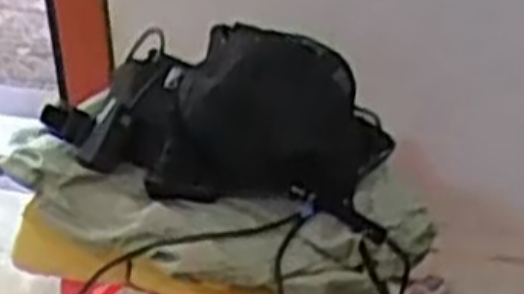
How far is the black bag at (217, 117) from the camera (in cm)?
103.5
